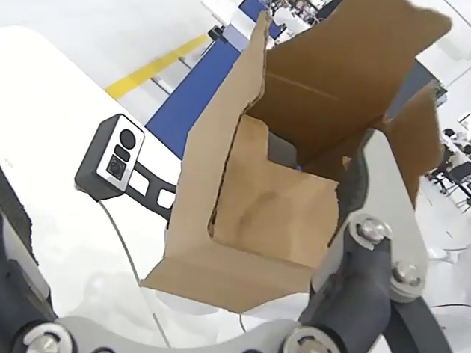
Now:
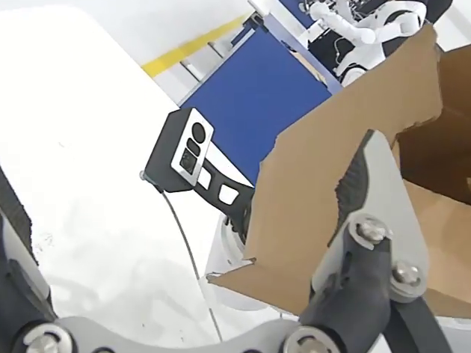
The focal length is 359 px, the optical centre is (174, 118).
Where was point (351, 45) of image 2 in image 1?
hidden
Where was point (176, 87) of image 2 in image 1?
[146, 102]
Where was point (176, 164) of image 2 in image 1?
[102, 170]
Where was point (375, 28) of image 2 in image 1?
hidden
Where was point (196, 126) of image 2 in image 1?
[125, 133]
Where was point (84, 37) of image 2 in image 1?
[35, 57]
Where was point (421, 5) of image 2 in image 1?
hidden
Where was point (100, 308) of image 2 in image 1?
hidden
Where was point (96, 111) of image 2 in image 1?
[46, 129]
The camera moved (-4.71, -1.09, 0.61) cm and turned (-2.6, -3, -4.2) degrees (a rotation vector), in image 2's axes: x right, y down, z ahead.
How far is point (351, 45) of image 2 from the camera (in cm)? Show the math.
Match in image 1: hidden, so can't triangulate
Depth ≈ 248.6 cm
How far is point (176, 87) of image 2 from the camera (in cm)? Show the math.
Match in image 1: (146, 102)
Lens distortion: small
With the camera's turn undone = (146, 102) rotated by (2.6, 3, 4.2) degrees = (167, 84)
Parallax in x = 167 - 176 = -9 px, too small to triangulate
Depth ≈ 232.1 cm
